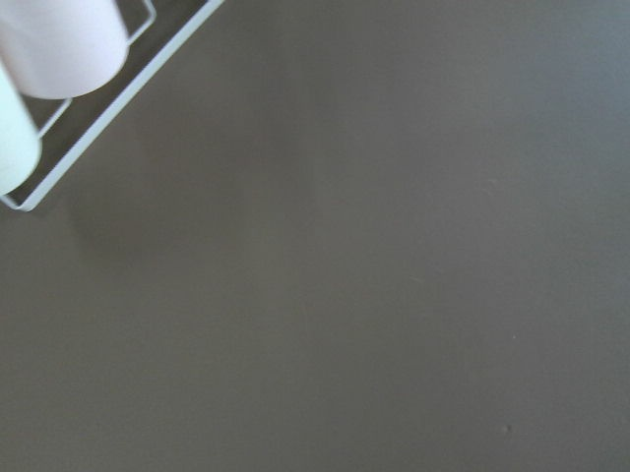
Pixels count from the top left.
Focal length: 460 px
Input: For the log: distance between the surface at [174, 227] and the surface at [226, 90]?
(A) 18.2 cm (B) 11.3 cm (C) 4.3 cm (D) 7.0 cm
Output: (B)
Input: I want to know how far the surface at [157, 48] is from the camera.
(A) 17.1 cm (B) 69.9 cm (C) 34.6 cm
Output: (C)
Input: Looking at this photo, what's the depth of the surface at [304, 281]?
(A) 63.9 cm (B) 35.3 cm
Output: (B)
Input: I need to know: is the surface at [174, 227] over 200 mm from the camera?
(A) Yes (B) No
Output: (A)
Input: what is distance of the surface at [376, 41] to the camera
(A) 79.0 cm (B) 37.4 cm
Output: (B)
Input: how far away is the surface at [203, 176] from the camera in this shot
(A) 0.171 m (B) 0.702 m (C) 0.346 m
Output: (C)
